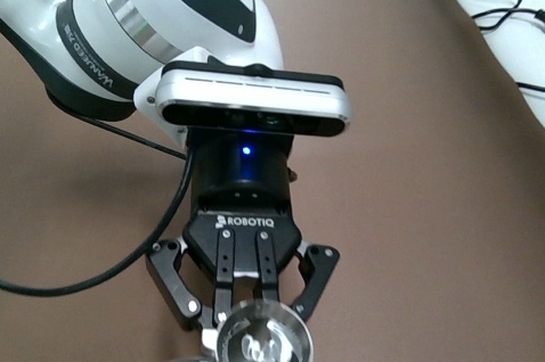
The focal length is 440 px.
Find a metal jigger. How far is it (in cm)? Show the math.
Pixel: (261, 330)
Opposite edges: (222, 326), (311, 344)
Size in the image = sqrt((311 - 222)^2 + (344 - 326)^2) = 91 px
Real size ≈ 4.5 cm
Distance from the camera = focal length * real size / size in the image = 440 * 4.5 / 91 = 21.8 cm
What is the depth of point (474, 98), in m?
0.559
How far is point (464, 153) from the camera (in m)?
0.507
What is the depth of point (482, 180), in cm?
48.4
